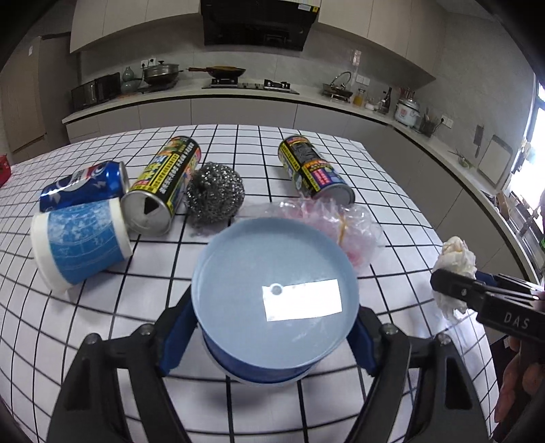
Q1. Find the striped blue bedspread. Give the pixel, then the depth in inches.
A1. This photo doesn't show any striped blue bedspread.

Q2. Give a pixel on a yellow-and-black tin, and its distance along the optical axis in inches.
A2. column 164, row 183, 6.9 inches

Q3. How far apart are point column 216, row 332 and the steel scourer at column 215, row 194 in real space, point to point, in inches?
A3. 5.3 inches

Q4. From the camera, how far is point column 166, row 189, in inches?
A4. 6.9 inches

